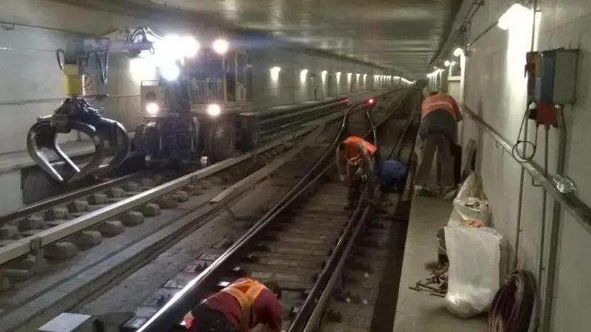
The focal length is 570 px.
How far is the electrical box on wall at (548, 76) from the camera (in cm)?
326.0
